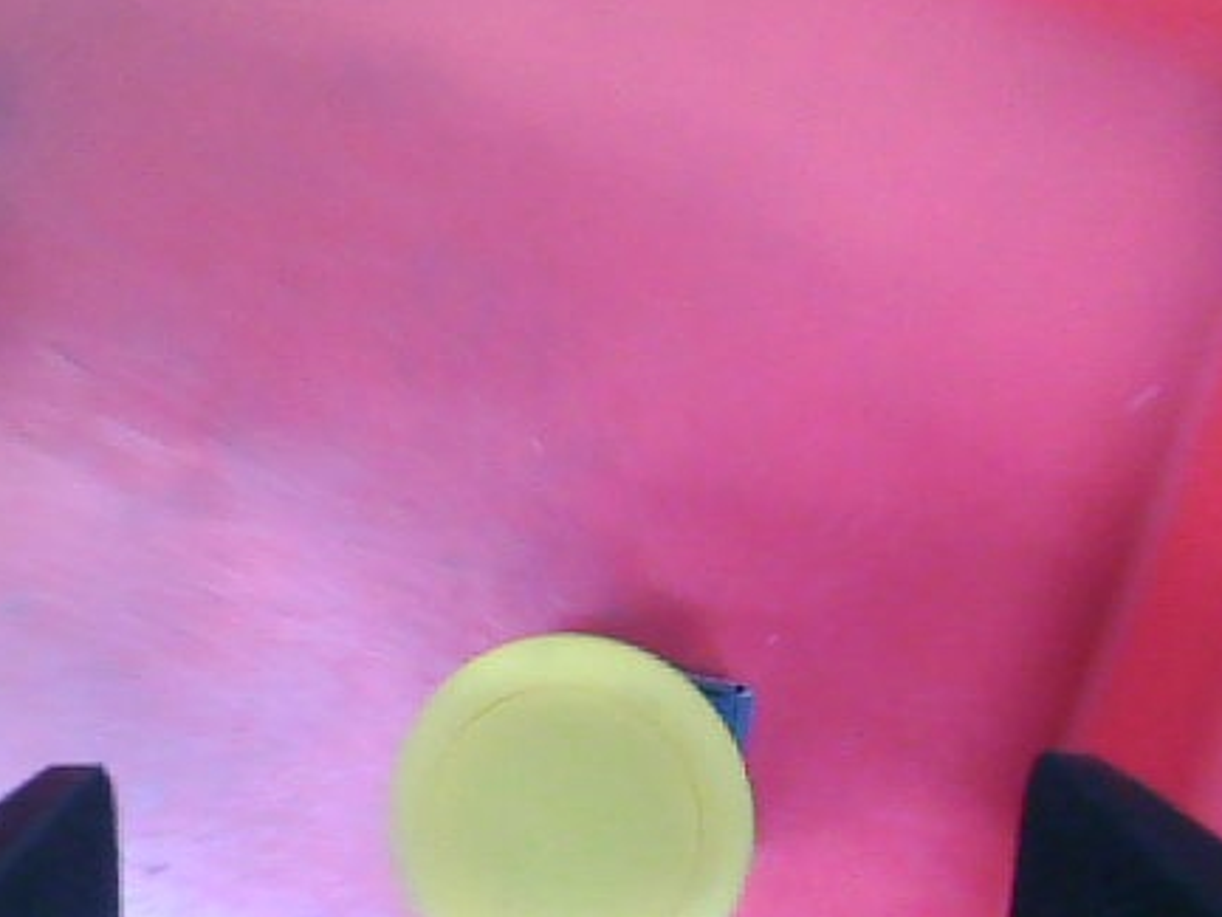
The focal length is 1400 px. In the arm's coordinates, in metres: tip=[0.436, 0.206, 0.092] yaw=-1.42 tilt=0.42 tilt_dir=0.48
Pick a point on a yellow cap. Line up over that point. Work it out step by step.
Yellow cap: at (577, 819)
Spot straight below the gripper: (600, 802)
Offset right in the image ≈ -0.002 m
Offset up in the image ≈ -0.003 m
Image right, in the arm's axes = (cos(yaw), sin(yaw)) = (cos(-1.42), sin(-1.42)) = (0.150, -0.989)
Image up, in the arm's axes = (-sin(yaw), cos(yaw)) = (0.989, 0.150)
Move = offset right * image right + offset up * image up = -0.002 * (0.150, -0.989) + (-0.003) * (0.989, 0.150) = (-0.003, 0.002) m
Goal = tip + move = (0.436, 0.206) + (-0.003, 0.002) = (0.433, 0.208) m
Distance to move = sqrt((-0.003)^2 + 0.002^2) = 0.004 m
Lined up to begin with (within 0.02 m)? 0.004 < 0.02, so yes
